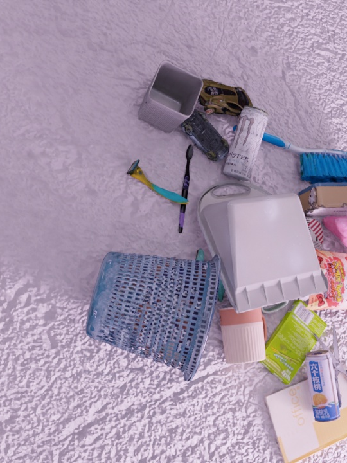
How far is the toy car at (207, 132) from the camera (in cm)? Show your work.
Edge pixels: (188, 117), (223, 158)
Actual size: about 11.2 cm
Size in the image = sqrt((223 - 188)^2 + (158 - 117)^2) = 54 px
Focal length: about 590 px
Distance = focal length * actual size / size in the image = 590 * 11.2 / 54 = 122.4 cm
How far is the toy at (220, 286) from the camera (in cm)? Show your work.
Edge pixels: (197, 250), (223, 299)
Actual size: about 11.0 cm
Size in the image = sqrt((223 - 197)^2 + (299 - 250)^2) = 55 px
Distance = focal length * actual size / size in the image = 590 * 11.0 / 55 = 118.0 cm
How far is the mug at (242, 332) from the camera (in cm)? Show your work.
Edge pixels: (231, 307), (231, 363)
Actual size: about 11.0 cm
Size in the image = 363 - 307 = 56 px
Distance = focal length * actual size / size in the image = 590 * 11.0 / 56 = 115.9 cm
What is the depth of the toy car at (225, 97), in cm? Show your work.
Edge pixels: (199, 94), (252, 105)
Actual size: about 11.4 cm
Size in the image = sqrt((252 - 199)^2 + (105 - 94)^2) = 54 px
Distance = focal length * actual size / size in the image = 590 * 11.4 / 54 = 124.6 cm
